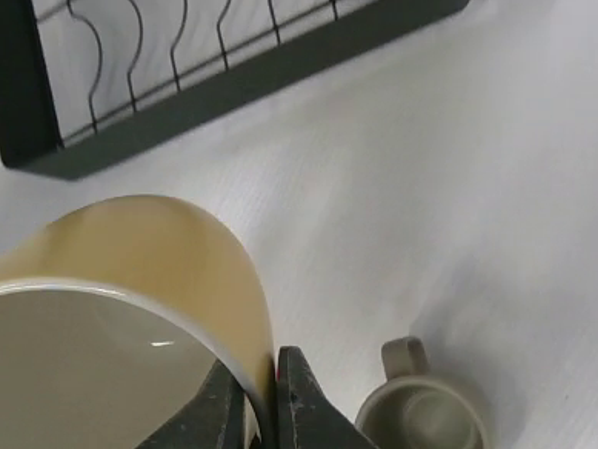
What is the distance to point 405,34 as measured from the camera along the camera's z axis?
329 mm

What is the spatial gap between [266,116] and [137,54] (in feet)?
0.310

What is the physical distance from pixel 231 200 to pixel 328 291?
0.285ft

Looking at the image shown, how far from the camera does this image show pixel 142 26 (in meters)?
0.394

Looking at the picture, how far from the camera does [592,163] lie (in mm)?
306

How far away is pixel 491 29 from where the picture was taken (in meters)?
0.330

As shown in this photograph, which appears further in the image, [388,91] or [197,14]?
[197,14]

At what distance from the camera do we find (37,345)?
0.156 m

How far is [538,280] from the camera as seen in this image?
311 mm

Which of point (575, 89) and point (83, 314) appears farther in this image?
point (575, 89)

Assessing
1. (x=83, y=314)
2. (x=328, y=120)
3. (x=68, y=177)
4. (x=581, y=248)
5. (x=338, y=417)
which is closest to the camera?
(x=338, y=417)

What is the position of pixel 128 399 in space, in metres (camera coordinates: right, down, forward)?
(-0.050, 0.051, 0.171)

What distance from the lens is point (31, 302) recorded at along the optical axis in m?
0.153

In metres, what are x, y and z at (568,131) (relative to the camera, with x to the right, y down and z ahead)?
(0.135, -0.046, 0.311)

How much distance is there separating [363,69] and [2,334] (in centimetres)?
26.6

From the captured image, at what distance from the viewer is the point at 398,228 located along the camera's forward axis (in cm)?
34.2

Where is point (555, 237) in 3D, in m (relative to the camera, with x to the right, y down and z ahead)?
(0.130, 0.007, 0.310)

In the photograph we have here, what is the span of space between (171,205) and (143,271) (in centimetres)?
5.0

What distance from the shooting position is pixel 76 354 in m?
0.167

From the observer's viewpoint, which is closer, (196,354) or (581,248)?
(196,354)

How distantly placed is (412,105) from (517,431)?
184 millimetres

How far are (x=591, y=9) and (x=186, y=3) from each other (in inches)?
8.96

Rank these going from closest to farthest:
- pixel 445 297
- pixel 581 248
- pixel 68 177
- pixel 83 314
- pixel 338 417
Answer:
pixel 338 417 < pixel 83 314 < pixel 581 248 < pixel 445 297 < pixel 68 177
